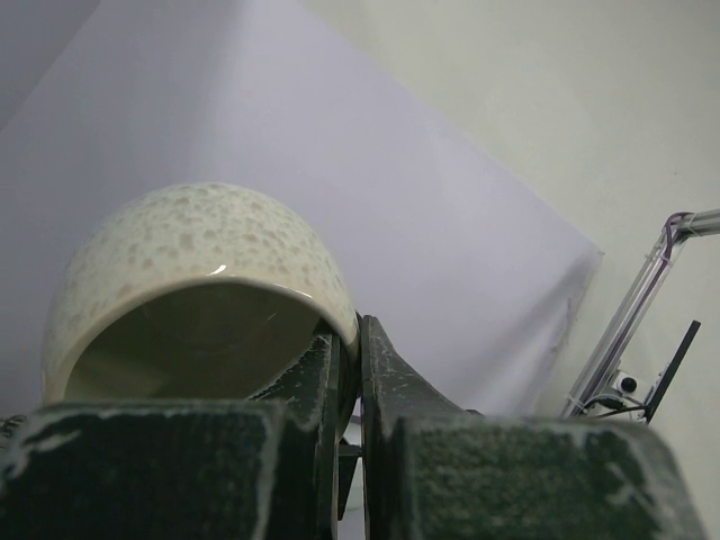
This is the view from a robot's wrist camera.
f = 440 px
The surface at (482, 161) appears at a camera distance of 824 mm.
The surface at (180, 212) appears at a camera distance of 121 mm.
The surface at (429, 115) appears at a camera distance of 803 mm.
The surface at (405, 192) appears at a camera distance of 791 mm.
The surface at (484, 217) appears at a camera distance of 824 mm.
The surface at (550, 71) appears at a camera distance of 879 mm.
Straight-line distance, the surface at (405, 192) to the surface at (484, 217): 160 mm.
The camera is separated from the surface at (532, 402) by 840 mm.
